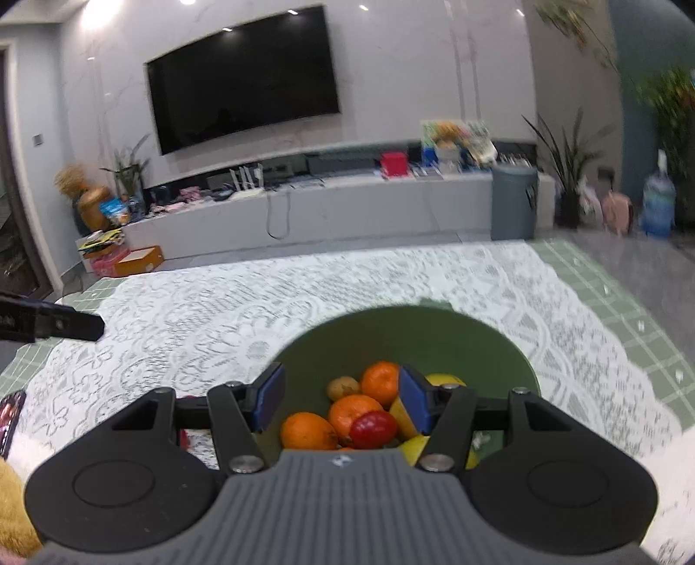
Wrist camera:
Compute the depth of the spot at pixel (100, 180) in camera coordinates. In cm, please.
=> Its depth is about 194.9 cm.
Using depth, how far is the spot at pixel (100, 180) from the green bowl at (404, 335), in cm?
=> Around 275.1 cm, point to point.
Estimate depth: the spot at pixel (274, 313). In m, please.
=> That's 0.461 m.
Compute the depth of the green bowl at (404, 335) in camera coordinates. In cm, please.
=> The depth is 28.8 cm.
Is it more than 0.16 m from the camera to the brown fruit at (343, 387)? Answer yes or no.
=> yes
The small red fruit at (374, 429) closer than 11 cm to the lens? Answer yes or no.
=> no
